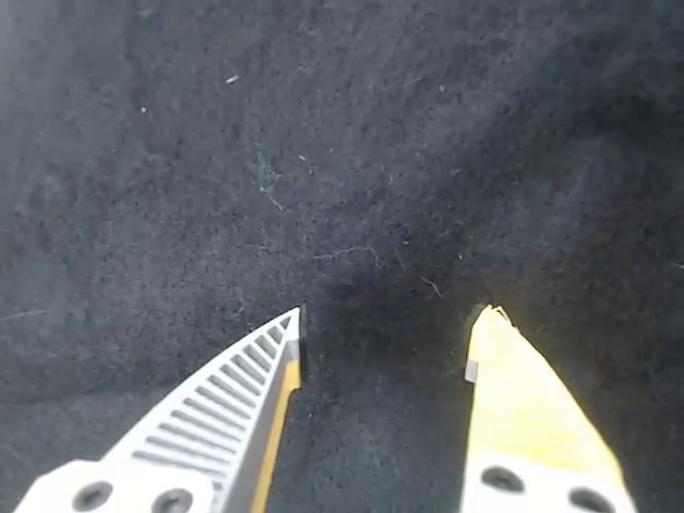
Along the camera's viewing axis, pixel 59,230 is 14.7 centimetres out.
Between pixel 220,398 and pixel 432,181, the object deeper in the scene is pixel 432,181.
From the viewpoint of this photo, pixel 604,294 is 13.5 centimetres away.
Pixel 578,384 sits 13.9 centimetres from the camera.
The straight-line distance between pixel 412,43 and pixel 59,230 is 11.5 centimetres.
